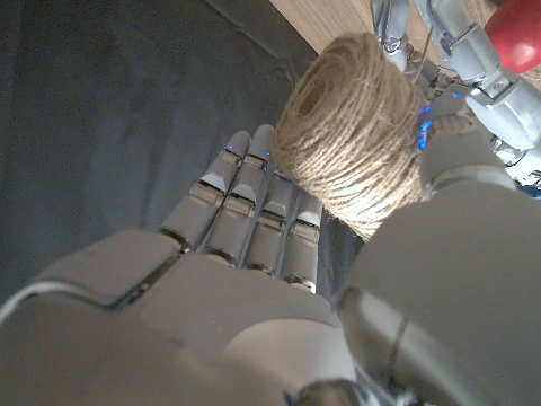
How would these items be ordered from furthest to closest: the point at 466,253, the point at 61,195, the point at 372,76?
the point at 61,195, the point at 372,76, the point at 466,253

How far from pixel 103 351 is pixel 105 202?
1.599 feet

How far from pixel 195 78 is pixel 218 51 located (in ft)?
0.205

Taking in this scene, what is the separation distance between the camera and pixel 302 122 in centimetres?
10.9

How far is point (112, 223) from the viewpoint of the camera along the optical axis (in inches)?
18.52

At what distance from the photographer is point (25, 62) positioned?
36.1 centimetres

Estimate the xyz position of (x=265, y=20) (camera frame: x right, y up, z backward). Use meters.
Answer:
(-0.010, 0.326, -0.498)

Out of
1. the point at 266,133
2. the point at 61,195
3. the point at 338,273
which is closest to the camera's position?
the point at 266,133

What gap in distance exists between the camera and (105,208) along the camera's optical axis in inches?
18.04

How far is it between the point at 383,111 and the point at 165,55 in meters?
0.448

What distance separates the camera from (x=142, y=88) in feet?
1.419

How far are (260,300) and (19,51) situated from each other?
1.629ft

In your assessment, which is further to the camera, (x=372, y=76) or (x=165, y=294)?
(x=372, y=76)

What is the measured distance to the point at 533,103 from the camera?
19.0 centimetres

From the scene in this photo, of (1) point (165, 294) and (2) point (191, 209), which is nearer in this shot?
(1) point (165, 294)

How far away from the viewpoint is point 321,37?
53.2 cm

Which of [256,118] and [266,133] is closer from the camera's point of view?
[266,133]

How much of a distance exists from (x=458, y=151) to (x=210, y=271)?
82 mm

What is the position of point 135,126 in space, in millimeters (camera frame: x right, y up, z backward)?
(-234, 122, -444)

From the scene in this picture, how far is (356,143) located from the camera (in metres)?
0.101

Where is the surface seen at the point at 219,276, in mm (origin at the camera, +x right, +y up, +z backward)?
(-14, -19, -69)

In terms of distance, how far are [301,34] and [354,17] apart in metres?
0.145

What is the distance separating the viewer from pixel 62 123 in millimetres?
398
